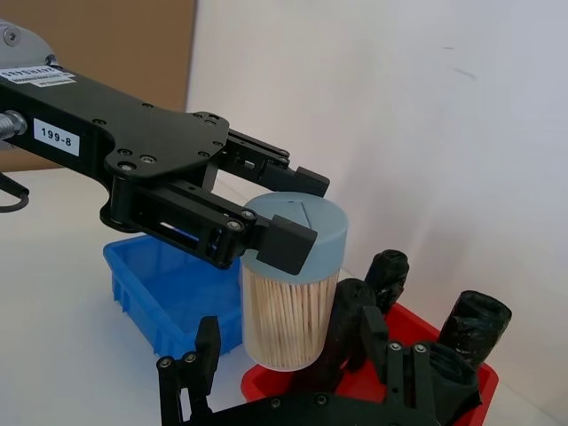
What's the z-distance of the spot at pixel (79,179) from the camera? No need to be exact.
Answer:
Estimated at 64 centimeters.
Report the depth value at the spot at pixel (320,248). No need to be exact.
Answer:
About 14 centimeters from the camera.
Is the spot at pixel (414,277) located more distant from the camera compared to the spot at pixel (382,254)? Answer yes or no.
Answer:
Yes
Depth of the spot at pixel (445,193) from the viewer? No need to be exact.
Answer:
Roughly 47 centimeters from the viewpoint.
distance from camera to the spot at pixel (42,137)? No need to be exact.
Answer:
Around 14 centimeters.
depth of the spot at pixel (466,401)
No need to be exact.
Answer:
I'd say 23 centimeters.
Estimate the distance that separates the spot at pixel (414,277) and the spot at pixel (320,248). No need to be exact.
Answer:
I get 43 centimeters.
